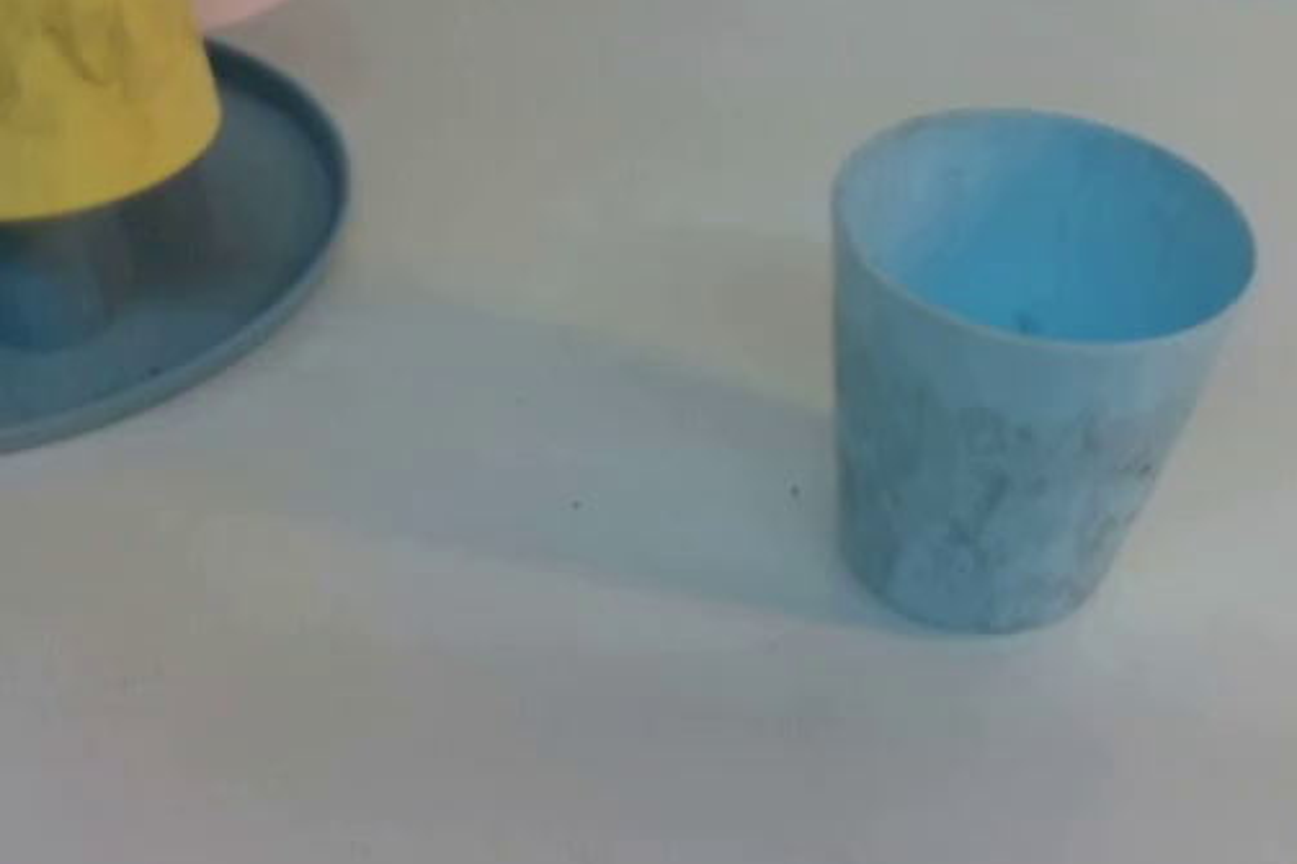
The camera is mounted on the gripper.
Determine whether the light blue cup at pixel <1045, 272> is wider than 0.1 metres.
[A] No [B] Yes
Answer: A
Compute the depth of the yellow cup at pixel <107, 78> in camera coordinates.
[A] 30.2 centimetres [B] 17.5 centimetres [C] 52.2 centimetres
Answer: A
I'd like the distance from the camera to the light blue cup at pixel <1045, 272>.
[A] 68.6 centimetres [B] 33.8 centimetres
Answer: B
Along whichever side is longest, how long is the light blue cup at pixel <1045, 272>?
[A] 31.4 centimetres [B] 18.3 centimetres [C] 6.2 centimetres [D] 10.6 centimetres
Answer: D
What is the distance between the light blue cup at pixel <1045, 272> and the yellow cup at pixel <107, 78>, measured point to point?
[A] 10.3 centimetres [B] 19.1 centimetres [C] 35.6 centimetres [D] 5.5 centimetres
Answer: B
